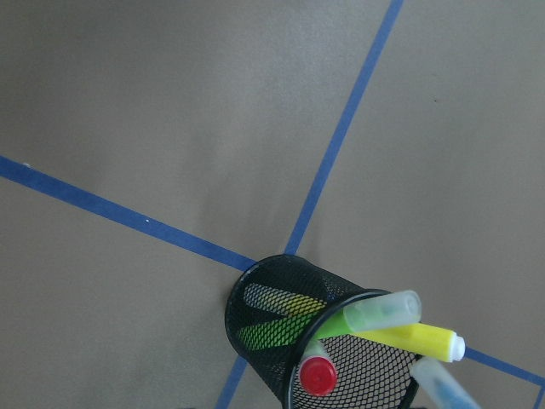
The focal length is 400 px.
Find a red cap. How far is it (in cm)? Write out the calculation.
Position in the image: (317, 372)
Edges: (299, 376), (336, 376)
Size in pixels = 336 - 299 = 37 px
Real size ≈ 1.8 cm
Depth = focal length · real size / size in pixels = 400 · 1.8 / 37 = 19.5 cm
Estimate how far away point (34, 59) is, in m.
0.207
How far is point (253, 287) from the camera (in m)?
0.260
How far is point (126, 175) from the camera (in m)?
0.234
